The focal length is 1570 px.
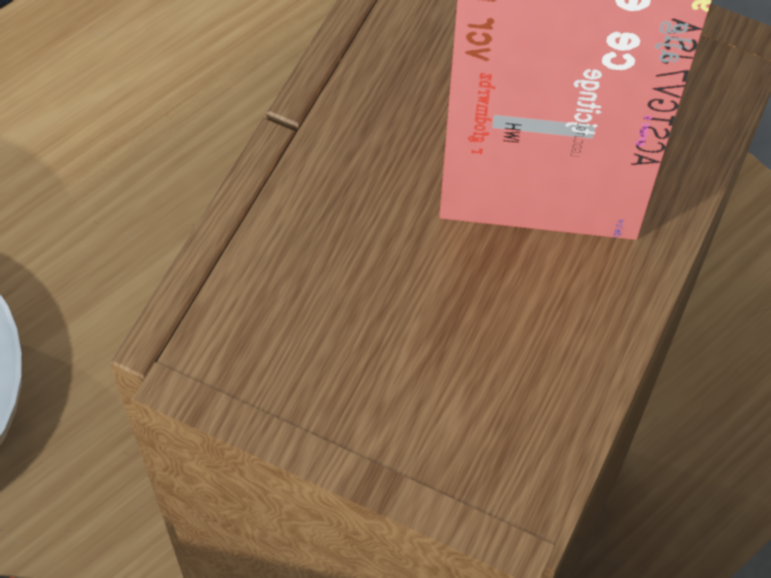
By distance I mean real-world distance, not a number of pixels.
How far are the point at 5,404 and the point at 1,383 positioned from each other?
18 millimetres

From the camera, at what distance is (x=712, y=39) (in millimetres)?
618

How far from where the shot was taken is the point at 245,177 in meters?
0.586

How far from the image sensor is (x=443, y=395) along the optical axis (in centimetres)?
54.5

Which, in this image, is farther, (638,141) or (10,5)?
(10,5)

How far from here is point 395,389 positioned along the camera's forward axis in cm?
54.6

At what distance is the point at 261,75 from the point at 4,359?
0.969 ft

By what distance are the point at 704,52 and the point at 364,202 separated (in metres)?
0.150

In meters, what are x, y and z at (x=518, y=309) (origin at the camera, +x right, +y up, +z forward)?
(0.047, -0.007, 0.561)

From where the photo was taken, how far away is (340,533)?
0.562m

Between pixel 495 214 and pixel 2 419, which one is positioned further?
pixel 2 419

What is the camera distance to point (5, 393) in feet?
3.285

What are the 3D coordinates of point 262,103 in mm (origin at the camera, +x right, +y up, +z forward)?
(-90, 136, 1146)

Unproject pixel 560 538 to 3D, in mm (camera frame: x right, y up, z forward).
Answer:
(58, -83, 522)

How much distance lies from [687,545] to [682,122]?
1.512 ft

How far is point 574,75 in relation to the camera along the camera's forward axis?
490 millimetres

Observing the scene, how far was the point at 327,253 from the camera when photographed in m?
0.571

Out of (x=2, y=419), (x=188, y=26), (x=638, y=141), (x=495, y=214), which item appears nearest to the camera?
(x=638, y=141)

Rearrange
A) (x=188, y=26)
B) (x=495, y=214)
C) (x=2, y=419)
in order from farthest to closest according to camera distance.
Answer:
(x=188, y=26) > (x=2, y=419) > (x=495, y=214)

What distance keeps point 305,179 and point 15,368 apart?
439 mm

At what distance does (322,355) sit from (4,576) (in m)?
0.492

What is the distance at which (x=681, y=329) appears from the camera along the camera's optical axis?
106.4cm

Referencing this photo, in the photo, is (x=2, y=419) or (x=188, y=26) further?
(x=188, y=26)
